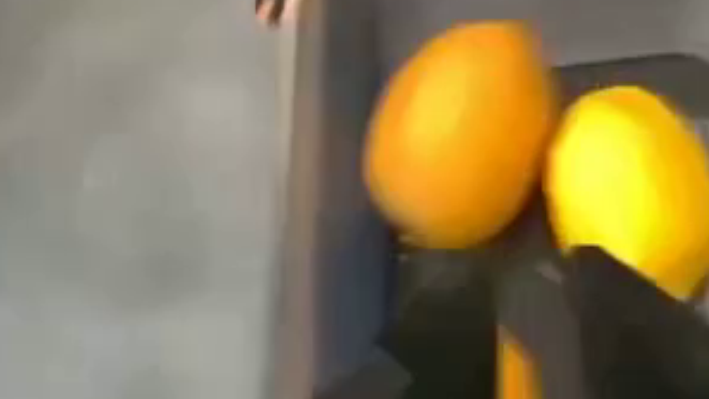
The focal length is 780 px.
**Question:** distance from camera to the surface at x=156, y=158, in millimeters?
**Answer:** about 1371 millimeters

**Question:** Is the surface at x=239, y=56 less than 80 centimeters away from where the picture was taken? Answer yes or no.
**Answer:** no

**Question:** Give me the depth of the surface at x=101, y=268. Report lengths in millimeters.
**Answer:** about 1362 millimeters

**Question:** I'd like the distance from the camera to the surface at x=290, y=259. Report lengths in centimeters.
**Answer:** about 22.7 centimeters

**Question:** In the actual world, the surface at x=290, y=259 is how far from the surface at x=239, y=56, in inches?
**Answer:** about 46.2 inches

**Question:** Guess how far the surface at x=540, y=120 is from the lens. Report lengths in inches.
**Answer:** about 9.0 inches

